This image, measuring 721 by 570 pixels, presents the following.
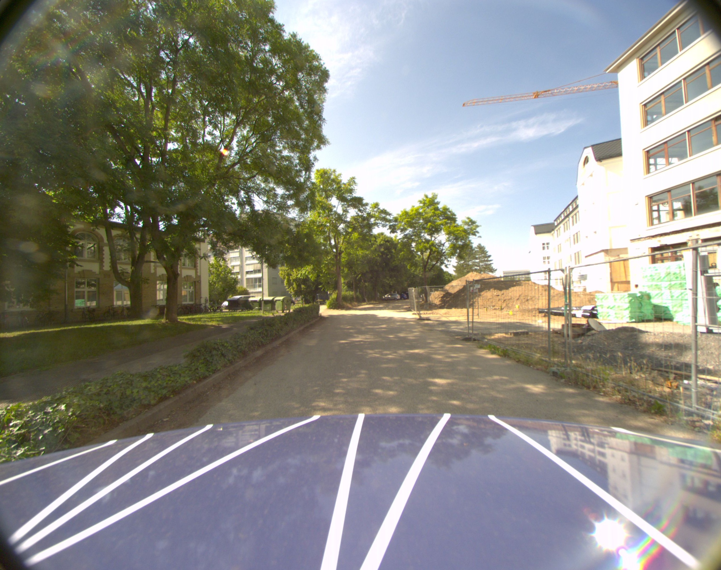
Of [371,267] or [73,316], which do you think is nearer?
[73,316]

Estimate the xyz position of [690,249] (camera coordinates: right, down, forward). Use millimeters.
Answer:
(23190, -2702, 17888)

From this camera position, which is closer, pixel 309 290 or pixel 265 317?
pixel 265 317

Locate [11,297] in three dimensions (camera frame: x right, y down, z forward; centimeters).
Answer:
(-1173, 34, 848)

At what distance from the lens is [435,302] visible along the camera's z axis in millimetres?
29564

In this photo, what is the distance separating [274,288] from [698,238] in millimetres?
56209

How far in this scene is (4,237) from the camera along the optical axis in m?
8.40

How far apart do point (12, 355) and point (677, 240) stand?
116 ft

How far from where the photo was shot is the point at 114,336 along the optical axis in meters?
9.99

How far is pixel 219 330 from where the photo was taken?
450 inches

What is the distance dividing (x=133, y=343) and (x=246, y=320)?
7.33 meters

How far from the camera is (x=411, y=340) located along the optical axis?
944 cm

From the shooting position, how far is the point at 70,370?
19.0 feet

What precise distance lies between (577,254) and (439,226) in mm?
44893

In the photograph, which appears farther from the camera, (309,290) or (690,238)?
(309,290)

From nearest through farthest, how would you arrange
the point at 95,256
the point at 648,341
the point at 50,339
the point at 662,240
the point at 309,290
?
the point at 648,341, the point at 50,339, the point at 662,240, the point at 95,256, the point at 309,290

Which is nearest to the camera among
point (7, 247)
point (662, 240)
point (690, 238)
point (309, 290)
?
point (7, 247)

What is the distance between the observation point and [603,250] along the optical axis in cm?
3143

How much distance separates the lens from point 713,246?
17008 millimetres

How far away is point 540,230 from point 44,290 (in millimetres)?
88886

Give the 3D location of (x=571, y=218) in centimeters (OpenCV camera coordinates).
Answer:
(4441, -1459, 5369)

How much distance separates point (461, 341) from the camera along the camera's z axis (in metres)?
8.93

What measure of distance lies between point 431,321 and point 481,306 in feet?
26.9
